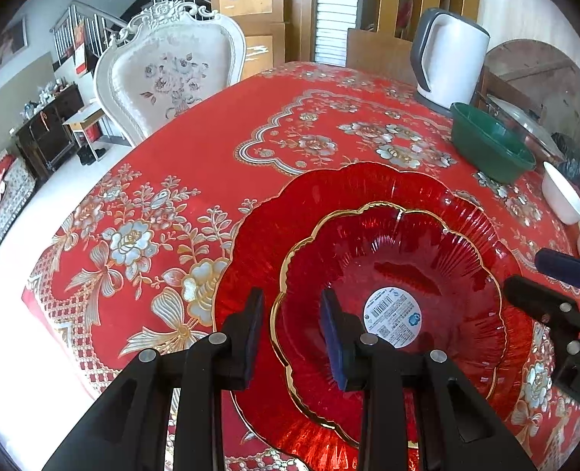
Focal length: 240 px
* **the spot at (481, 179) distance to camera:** 24.4cm
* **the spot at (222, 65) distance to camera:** 58.5cm
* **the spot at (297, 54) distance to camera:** 85.4cm
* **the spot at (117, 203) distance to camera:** 20.6cm
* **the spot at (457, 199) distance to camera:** 14.7cm
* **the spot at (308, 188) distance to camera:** 15.0cm
